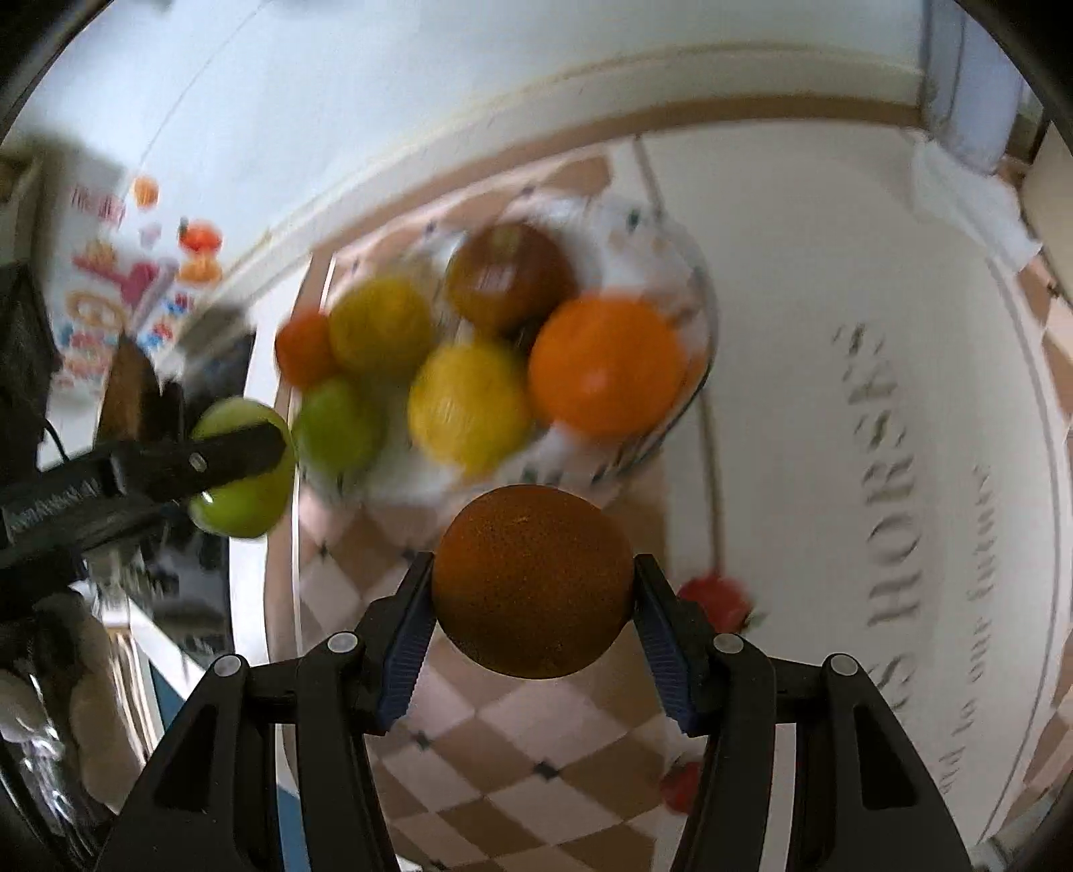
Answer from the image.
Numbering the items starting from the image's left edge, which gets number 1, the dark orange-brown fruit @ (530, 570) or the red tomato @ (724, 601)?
the dark orange-brown fruit

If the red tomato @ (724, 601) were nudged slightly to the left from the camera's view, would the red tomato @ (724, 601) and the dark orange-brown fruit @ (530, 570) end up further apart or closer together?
closer together

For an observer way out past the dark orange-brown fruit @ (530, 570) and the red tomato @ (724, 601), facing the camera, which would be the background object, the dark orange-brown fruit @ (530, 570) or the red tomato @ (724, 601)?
the dark orange-brown fruit

